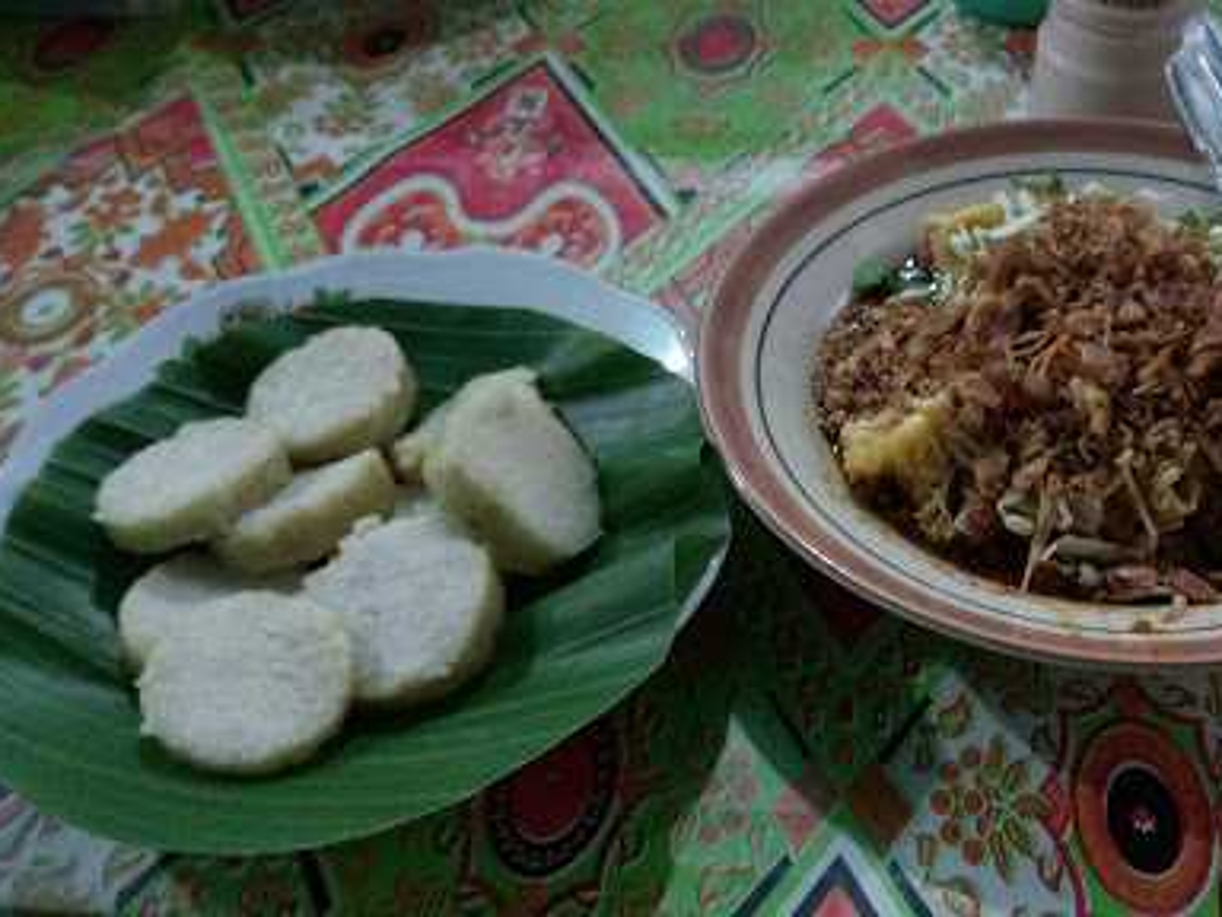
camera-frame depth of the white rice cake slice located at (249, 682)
approximately 0.394 m
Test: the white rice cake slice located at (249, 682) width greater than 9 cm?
no
